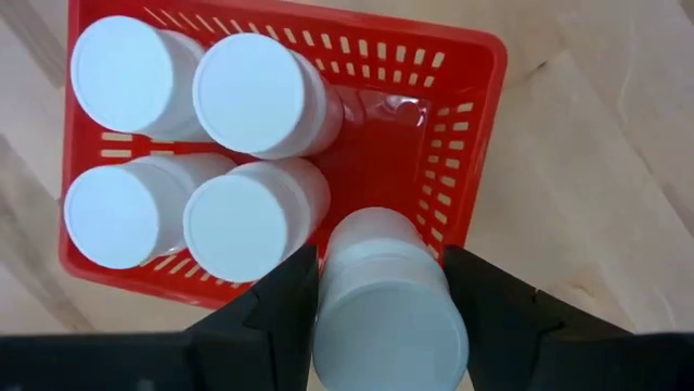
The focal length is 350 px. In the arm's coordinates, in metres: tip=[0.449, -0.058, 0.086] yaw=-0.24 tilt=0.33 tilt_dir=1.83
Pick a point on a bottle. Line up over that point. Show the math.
Bottle: at (387, 310)
Spot straight below the gripper: (382, 260)
Gap right in the image ≈ 0.005 m
Gap up in the image ≈ -0.002 m
Image right, in the arm's axes = (cos(yaw), sin(yaw)) = (cos(-0.24), sin(-0.24)) = (0.971, -0.238)
Image up, in the arm's axes = (-sin(yaw), cos(yaw)) = (0.238, 0.971)
Move = gap right · image right + gap up · image up = 0.005 · (0.971, -0.238) + (-0.002) · (0.238, 0.971) = (0.004, -0.003) m
Goal = tip + move = (0.449, -0.058) + (0.004, -0.003) = (0.453, -0.061) m
Length of the move = √(0.004² + (-0.003)²) = 0.005 m
Lined up to begin with (within 0.02 m)? 0.005 < 0.02, so yes
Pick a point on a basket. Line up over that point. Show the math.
Basket: at (466, 129)
Spot straight below the gripper: (382, 260)
Gap right in the image ≈ 0.029 m
Gap up in the image ≈ 0.043 m
Image right, in the arm's axes = (cos(yaw), sin(yaw)) = (cos(-0.24), sin(-0.24)) = (0.971, -0.238)
Image up, in the arm's axes = (-sin(yaw), cos(yaw)) = (0.238, 0.971)
Move = gap right · image right + gap up · image up = 0.029 · (0.971, -0.238) + 0.043 · (0.238, 0.971) = (0.038, 0.035) m
Goal = tip + move = (0.449, -0.058) + (0.038, 0.035) = (0.487, -0.023) m
Length of the move = √(0.038² + 0.035²) = 0.052 m
Lined up to begin with (within 0.02 m)? 0.052 ≥ 0.02, so no
